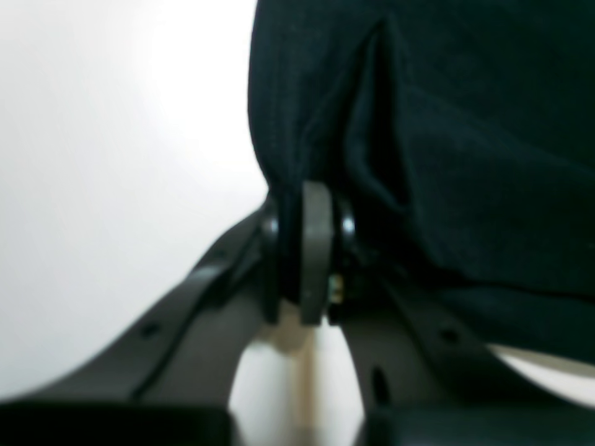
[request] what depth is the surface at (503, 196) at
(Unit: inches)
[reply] It's about 5.6 inches away.
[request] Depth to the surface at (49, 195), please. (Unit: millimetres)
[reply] Close to 111 millimetres.
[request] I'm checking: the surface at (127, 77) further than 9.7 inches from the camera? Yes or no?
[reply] No
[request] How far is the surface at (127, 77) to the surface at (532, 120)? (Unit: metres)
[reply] The distance is about 0.171 metres.
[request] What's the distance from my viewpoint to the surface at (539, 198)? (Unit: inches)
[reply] Depth: 5.7 inches.
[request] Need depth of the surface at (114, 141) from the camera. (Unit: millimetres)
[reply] Close to 116 millimetres.
